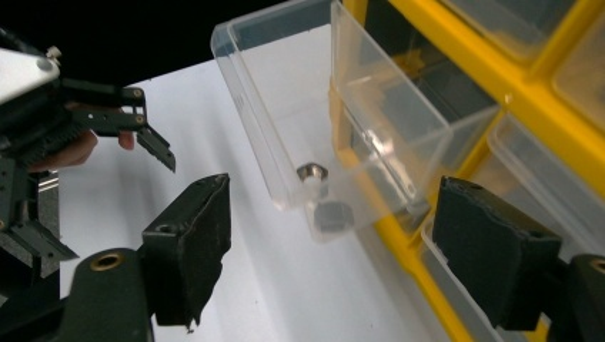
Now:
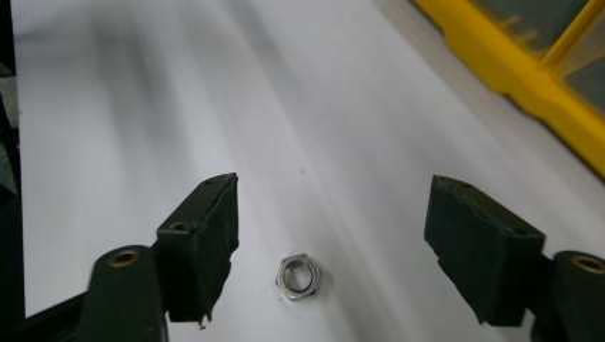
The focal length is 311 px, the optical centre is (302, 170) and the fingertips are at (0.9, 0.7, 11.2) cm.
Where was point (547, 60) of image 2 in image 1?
[413, 240]
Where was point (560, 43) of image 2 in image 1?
[421, 227]
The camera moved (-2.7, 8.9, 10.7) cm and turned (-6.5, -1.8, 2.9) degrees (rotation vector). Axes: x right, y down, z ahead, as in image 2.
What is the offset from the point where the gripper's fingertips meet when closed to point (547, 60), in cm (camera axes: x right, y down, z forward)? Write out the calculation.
Match in image 1: (413, 240)
Lens distortion: small
Corrected for the turn = (413, 240) rotated by (6.5, 1.8, -2.9) degrees = (425, 198)
Shift in y = 198 - 60 = 138 px
Pixels from centre = 198 - 170 = 28 px
Depth = (focal length * move down - pixels from centre * move ahead) / shift = (311 * 8.9 - 28 * 10.7) / 138 = (2767.9 - 299.6) / 138 = 2468.3 / 138 = 17.9 cm
Right of the camera: about 14.3 cm
Down from the camera: about -6.4 cm
From the fingertips = (right, down, depth) - fingertips = (14.3, -6.4, 17.9) - (0.9, 0.7, 11.2) = (13.4, -7.1, 6.7) cm
Would the fingertips close on that exact spot? no
